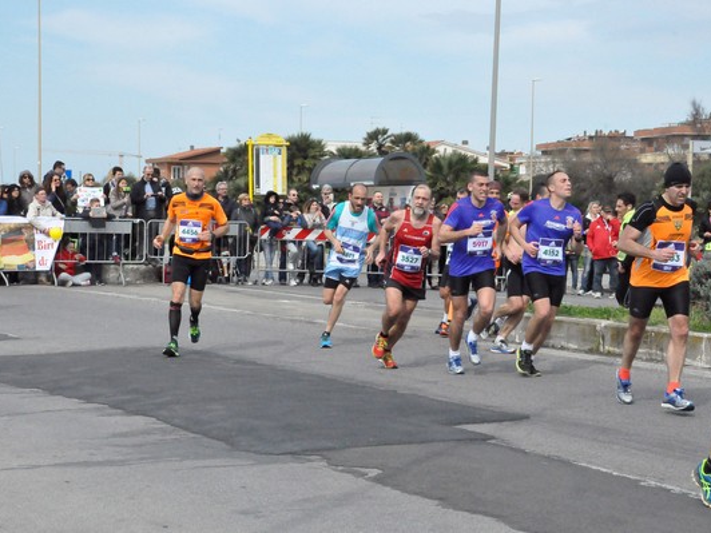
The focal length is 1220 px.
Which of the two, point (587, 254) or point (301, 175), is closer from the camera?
point (587, 254)

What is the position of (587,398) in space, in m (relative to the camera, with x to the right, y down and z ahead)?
(2.07, 1.18, 10.90)

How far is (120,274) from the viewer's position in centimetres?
2454

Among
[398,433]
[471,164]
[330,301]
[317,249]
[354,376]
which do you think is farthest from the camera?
[471,164]

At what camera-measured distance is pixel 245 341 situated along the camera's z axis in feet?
49.1

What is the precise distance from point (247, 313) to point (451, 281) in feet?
21.5

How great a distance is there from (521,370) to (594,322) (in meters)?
2.46

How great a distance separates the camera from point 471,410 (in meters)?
9.86

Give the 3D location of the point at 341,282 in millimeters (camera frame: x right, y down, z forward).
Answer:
(-166, 190, 14452)

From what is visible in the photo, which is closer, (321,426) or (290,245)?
(321,426)

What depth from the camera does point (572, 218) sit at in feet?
40.1

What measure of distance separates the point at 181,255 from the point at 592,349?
4946 mm

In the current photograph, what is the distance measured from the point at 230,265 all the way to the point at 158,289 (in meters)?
2.82

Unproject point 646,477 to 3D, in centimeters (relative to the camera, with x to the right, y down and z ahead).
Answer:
(178, 129, 747)

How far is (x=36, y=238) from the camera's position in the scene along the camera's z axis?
932 inches

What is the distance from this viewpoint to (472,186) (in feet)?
41.7

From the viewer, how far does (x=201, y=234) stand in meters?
13.4

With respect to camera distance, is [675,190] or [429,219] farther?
[429,219]

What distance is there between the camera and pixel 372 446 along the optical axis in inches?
323

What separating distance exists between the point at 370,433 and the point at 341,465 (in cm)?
102

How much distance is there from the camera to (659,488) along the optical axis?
7174 millimetres

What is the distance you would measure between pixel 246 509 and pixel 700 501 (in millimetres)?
2528

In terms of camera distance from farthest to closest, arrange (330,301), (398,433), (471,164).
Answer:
1. (471,164)
2. (330,301)
3. (398,433)
